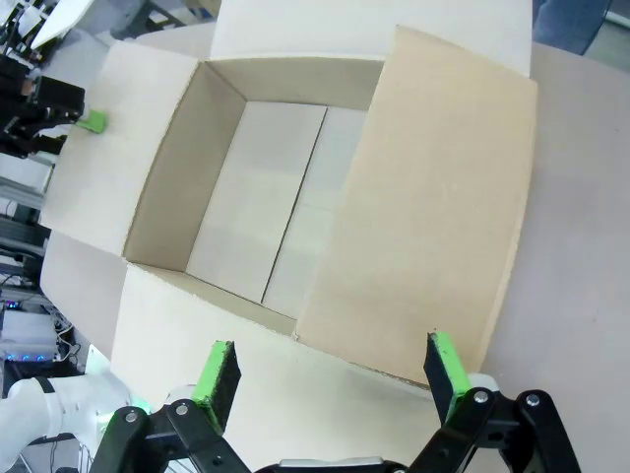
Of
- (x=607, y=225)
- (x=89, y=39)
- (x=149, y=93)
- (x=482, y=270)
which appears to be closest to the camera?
(x=482, y=270)

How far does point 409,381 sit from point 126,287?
13.30 inches

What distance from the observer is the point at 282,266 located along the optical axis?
40.3 centimetres

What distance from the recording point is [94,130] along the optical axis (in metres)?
0.348

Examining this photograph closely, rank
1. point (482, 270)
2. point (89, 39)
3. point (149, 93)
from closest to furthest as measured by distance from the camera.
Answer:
point (482, 270)
point (149, 93)
point (89, 39)

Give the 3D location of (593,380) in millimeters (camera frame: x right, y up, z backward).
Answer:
(261, -127, -243)

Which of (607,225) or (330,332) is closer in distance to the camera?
(330,332)

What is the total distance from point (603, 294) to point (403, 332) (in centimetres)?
22.1

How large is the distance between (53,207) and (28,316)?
174.6cm

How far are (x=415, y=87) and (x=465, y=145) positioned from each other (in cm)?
5.5

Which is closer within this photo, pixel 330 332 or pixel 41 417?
pixel 330 332

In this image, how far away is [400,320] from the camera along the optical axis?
0.216m

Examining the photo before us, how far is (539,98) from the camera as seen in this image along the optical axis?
0.311m

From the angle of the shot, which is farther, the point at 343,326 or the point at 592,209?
the point at 592,209

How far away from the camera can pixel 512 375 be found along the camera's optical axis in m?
0.281

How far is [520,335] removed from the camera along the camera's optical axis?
11.26 inches

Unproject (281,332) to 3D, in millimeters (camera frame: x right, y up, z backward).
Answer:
(-29, -71, -284)

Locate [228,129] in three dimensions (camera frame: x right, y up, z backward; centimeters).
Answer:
(-11.9, 15.7, -45.5)

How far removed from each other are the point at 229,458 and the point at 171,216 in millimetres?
381

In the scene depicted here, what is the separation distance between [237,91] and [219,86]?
0.117 ft

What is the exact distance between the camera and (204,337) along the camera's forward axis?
31.7cm

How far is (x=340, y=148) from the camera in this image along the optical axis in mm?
400

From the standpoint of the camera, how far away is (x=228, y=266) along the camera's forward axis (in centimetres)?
43.7
